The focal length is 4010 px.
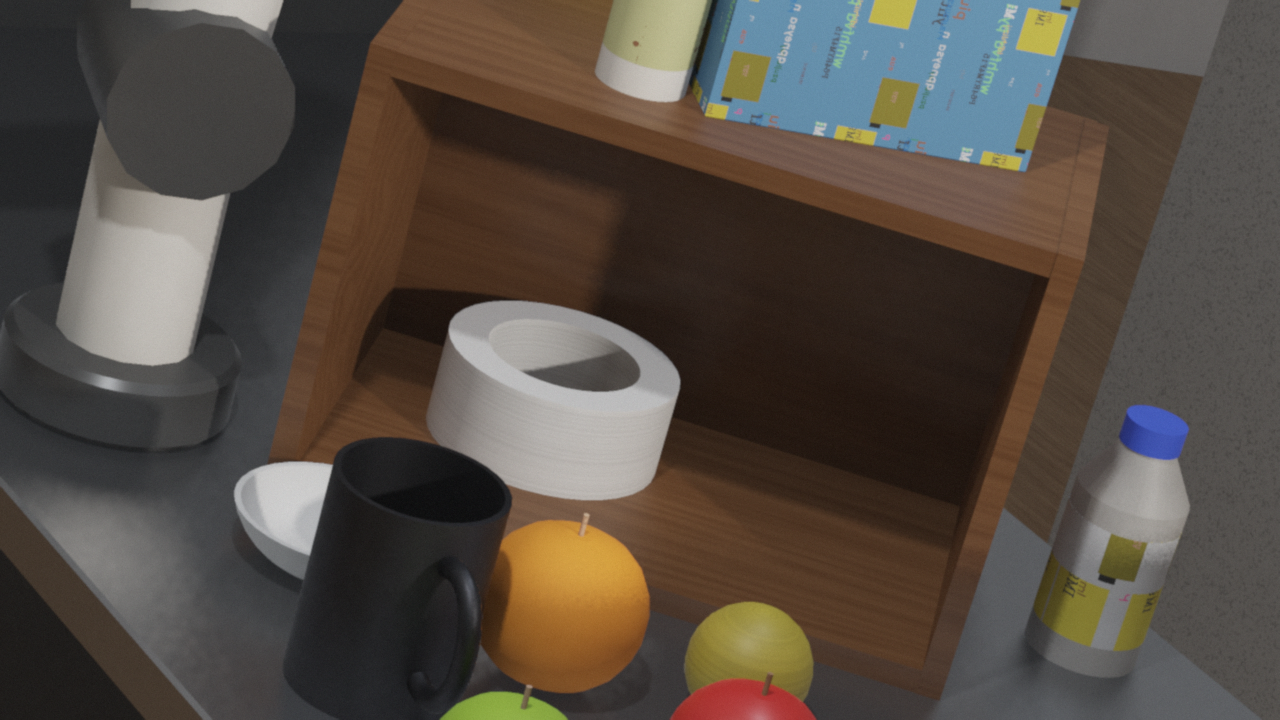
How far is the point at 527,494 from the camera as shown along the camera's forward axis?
1.906m

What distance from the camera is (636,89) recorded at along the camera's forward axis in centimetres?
180.2

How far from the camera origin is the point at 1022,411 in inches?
70.47

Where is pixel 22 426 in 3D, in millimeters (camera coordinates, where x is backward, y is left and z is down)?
(-1862, 287, 31)

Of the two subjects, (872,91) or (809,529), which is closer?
(872,91)

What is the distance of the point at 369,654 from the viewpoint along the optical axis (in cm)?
167.8

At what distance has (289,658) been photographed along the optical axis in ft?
5.605

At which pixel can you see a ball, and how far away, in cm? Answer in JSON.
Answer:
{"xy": [750, 649], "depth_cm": 174.1}

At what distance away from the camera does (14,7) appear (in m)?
2.310

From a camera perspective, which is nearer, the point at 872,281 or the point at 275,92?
the point at 275,92

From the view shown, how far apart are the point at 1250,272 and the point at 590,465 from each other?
2.170 meters

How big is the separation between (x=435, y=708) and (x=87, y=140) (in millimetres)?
628

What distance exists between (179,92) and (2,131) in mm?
399

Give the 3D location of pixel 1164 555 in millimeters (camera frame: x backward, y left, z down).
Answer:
(-1894, -248, 92)

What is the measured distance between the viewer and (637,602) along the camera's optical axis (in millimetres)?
1739

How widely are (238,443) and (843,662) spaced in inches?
12.05

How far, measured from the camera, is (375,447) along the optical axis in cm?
171.2

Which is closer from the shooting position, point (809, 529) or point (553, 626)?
point (553, 626)
